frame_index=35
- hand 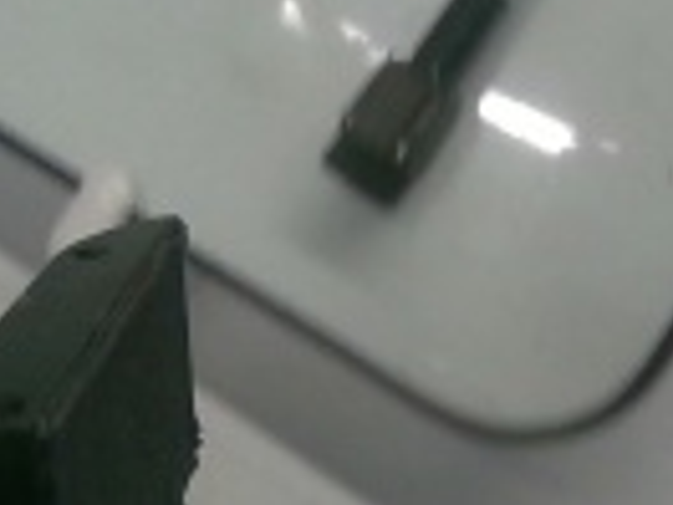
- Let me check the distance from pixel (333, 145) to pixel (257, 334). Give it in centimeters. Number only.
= 6.3
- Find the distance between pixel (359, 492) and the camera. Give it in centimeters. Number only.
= 22.4
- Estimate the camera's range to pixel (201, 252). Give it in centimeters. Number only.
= 22.6
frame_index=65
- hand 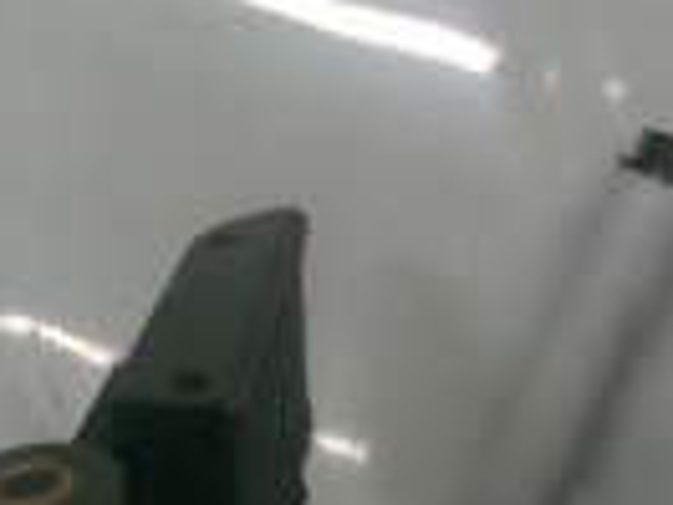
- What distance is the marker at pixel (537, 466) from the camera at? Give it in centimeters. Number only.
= 12.3
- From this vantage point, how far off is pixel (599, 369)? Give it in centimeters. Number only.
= 12.1
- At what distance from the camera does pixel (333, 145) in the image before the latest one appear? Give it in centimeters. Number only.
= 20.5
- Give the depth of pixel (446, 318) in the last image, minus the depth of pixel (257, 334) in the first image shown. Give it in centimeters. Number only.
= -12.6
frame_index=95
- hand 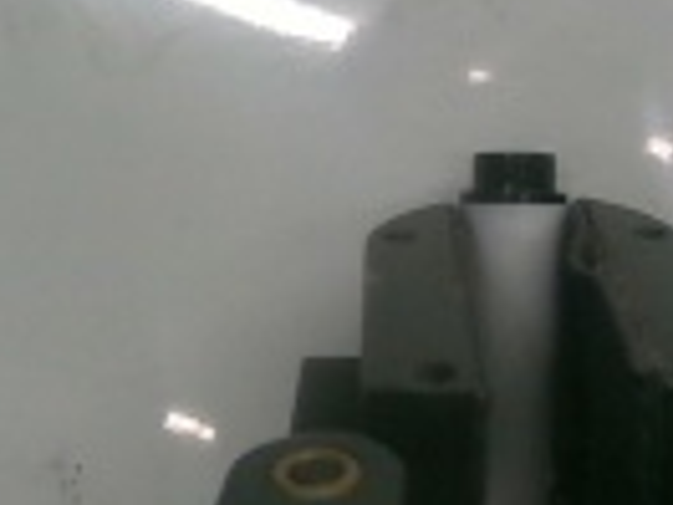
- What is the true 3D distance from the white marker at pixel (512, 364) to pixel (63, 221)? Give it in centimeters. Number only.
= 5.0
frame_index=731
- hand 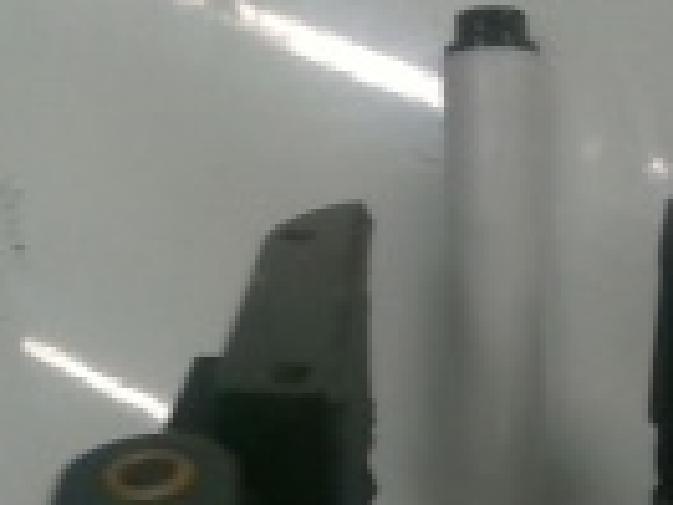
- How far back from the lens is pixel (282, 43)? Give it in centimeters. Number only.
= 13.2
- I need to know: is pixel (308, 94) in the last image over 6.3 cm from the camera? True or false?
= True.
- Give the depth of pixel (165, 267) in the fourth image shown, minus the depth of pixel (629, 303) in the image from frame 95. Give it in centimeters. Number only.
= 5.5
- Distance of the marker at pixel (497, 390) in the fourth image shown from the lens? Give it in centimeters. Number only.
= 11.5
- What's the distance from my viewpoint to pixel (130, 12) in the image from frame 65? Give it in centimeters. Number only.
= 13.7
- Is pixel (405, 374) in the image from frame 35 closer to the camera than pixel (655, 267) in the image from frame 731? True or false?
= False.
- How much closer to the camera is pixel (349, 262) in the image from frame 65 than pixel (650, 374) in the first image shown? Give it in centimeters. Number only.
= 5.9
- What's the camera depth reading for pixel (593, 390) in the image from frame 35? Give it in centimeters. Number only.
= 19.1
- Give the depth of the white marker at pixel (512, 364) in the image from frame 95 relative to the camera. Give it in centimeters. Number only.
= 9.3
